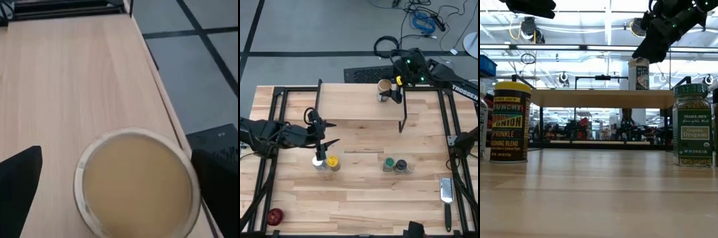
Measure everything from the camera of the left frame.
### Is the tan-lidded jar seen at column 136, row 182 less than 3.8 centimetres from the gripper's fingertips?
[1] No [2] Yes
2

